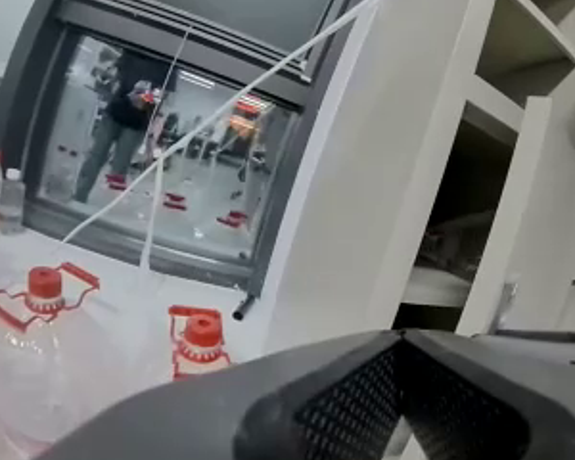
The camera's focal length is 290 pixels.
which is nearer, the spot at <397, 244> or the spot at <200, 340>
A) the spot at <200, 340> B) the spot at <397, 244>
B)
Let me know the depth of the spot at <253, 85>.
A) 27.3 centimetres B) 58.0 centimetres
B)
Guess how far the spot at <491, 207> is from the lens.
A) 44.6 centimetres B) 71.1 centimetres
A)
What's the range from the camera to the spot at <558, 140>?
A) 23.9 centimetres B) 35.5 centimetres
A)
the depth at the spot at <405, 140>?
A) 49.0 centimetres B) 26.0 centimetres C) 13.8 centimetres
B)
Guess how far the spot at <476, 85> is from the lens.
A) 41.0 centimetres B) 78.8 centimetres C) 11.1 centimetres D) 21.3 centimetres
D)
